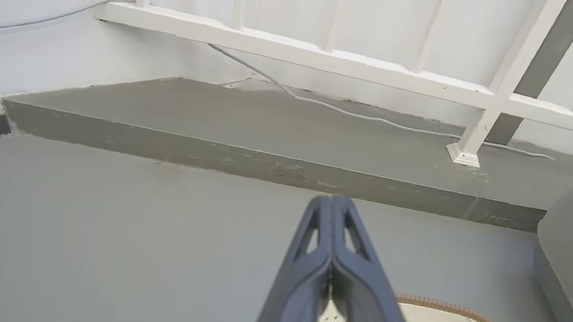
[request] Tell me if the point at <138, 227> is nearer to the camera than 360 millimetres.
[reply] no
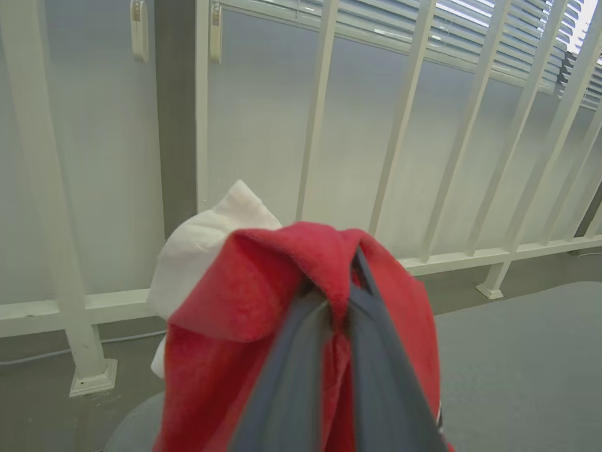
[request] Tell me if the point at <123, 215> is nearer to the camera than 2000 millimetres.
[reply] yes
